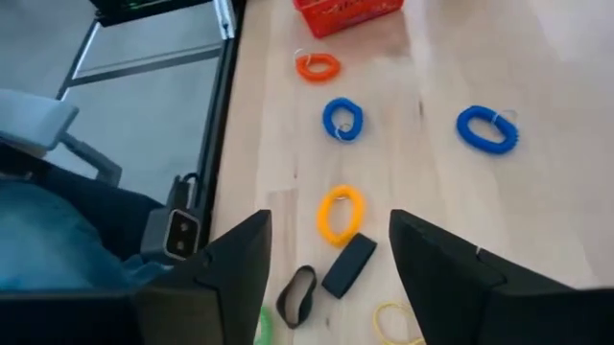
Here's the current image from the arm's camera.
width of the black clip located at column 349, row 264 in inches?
0.9
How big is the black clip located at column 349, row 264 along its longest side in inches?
2.2
